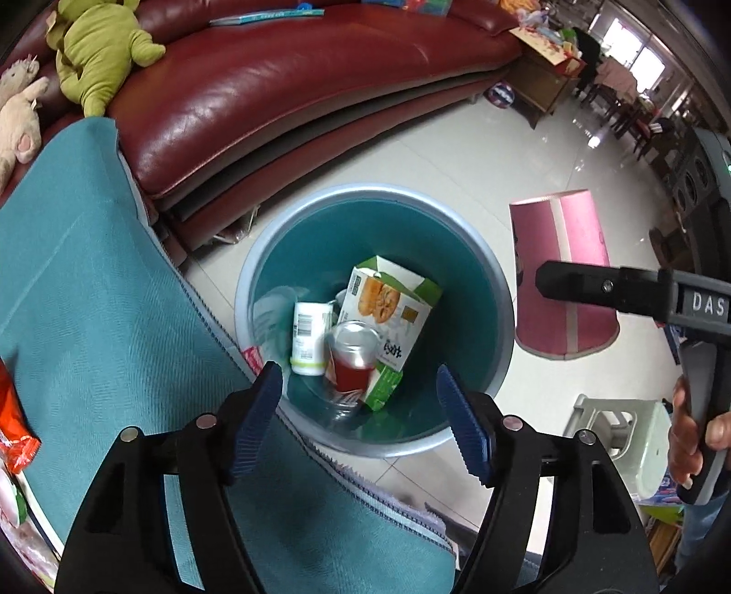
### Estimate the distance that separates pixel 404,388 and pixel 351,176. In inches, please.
26.8 in

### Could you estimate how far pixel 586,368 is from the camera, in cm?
71.1 cm

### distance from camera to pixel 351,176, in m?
0.806 m

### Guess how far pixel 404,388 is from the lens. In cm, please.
34.1 cm

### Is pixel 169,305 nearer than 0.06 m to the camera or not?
No

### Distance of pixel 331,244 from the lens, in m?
0.294 m

